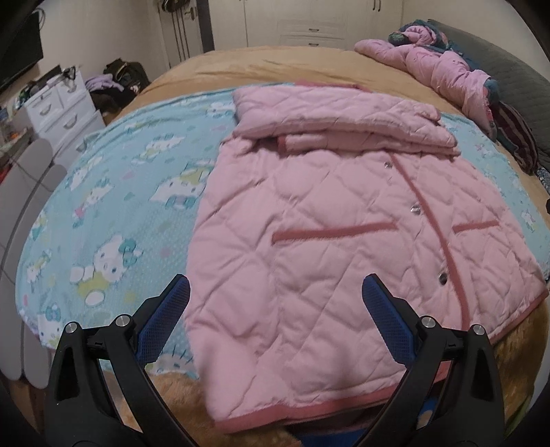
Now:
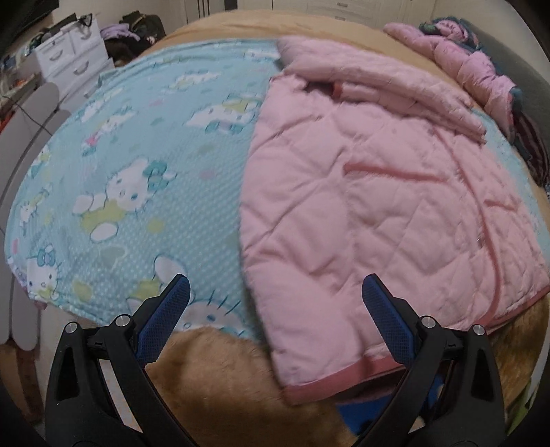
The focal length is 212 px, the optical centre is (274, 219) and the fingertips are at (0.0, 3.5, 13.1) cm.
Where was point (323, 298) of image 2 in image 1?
[249, 357]
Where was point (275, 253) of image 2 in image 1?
[206, 323]
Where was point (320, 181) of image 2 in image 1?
[248, 255]
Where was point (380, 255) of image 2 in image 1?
[303, 319]
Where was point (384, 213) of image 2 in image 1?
[309, 279]
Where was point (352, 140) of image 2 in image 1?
[288, 202]
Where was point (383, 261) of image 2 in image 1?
[306, 324]
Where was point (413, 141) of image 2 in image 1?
[359, 184]
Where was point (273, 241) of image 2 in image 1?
[204, 313]
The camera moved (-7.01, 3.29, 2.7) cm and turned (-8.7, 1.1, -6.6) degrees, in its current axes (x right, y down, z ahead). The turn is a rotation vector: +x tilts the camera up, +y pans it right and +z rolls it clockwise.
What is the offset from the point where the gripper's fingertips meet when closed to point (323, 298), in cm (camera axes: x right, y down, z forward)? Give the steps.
Match in image 1: (249, 357)
Lens distortion: too large to triangulate
Depth ≈ 12.9 cm
Right of the camera ≈ 3.2 cm
Down from the camera ≈ 5.2 cm
Offset = (right, down, depth) - fingertips = (3.2, 5.2, 12.9) - (0.0, 3.5, 13.1) = (3.2, 1.7, -0.2) cm
Between the fingers? maybe
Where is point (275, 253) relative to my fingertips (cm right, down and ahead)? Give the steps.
Match in image 1: (206, 323)
Lens distortion: too large to triangulate
Depth ≈ 14.2 cm
Right of the camera = (x - centre x) · depth / focal length = (275 - 274) · 14.2 / 212 = 0.1 cm
Down from the camera = (y - centre y) · depth / focal length = (253 - 219) · 14.2 / 212 = 2.3 cm
Offset = (right, down, depth) - fingertips = (0.1, 2.3, 14.2) - (0.0, 3.5, 13.1) = (0.1, -1.2, 1.1) cm
Between the fingers? maybe
